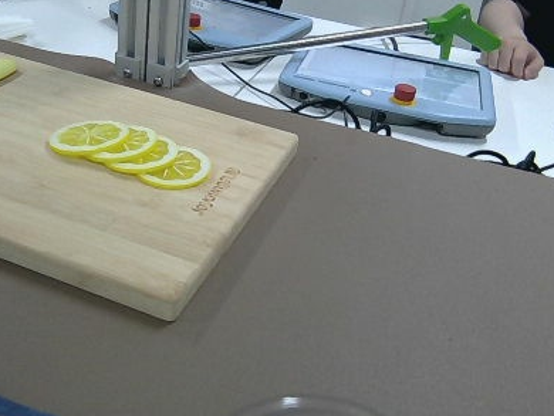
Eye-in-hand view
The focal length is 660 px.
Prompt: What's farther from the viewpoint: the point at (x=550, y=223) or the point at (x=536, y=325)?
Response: the point at (x=550, y=223)

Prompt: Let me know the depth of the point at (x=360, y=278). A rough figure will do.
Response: approx. 431 millimeters

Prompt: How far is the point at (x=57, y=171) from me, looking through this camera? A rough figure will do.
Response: approx. 451 millimeters

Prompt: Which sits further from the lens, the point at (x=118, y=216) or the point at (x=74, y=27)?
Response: the point at (x=74, y=27)

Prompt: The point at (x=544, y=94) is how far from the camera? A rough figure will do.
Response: approx. 1072 millimeters

